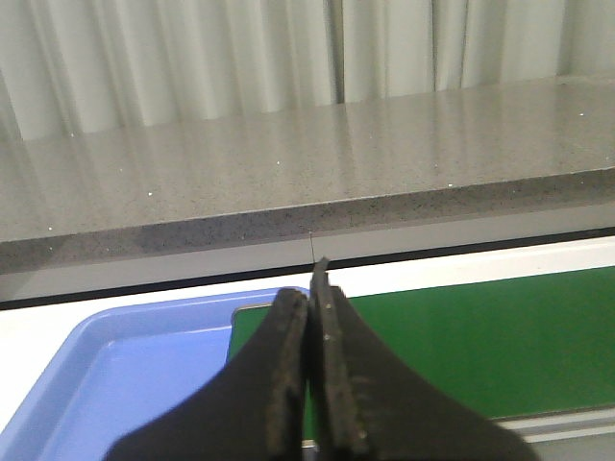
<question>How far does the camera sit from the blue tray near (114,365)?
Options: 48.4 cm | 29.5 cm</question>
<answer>48.4 cm</answer>
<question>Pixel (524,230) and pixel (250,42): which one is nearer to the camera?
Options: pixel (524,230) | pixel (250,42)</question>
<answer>pixel (524,230)</answer>
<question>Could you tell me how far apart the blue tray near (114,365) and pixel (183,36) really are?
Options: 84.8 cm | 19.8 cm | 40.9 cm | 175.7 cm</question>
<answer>84.8 cm</answer>
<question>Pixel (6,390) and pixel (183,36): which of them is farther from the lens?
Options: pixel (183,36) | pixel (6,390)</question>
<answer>pixel (183,36)</answer>
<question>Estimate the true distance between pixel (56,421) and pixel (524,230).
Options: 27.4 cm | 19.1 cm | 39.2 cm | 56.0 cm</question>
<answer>56.0 cm</answer>
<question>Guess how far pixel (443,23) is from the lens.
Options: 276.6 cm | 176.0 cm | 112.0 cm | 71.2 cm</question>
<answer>112.0 cm</answer>
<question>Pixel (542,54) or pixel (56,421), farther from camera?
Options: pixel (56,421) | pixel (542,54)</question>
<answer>pixel (542,54)</answer>
